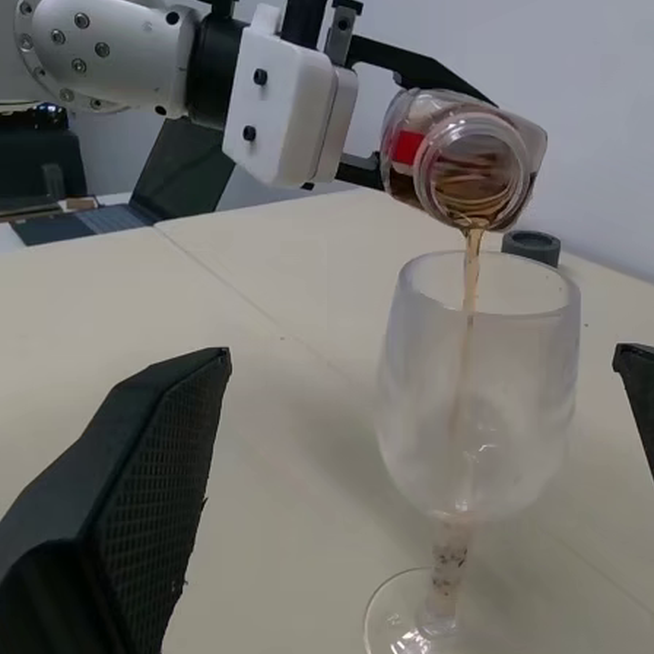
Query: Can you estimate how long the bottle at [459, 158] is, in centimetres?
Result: Maybe 5.9 centimetres.
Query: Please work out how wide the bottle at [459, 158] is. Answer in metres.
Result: It measures about 0.041 metres.
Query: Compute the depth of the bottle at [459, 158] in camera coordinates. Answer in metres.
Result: 0.191 metres from the camera.
